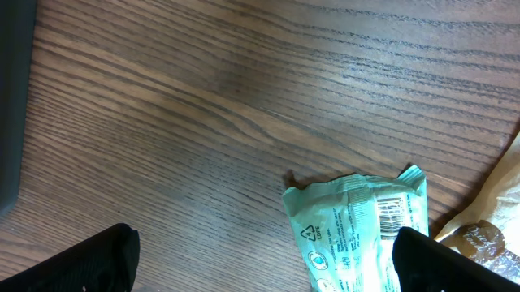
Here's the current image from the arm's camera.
[request] If I'm looking through this camera, how far away is the packet located at [349, 213] in centimeters?
[reply] 15.1
[request] teleop check: sideways distance from claw to the packet located at [349, 213] in centimeters?
[reply] right: 5.2
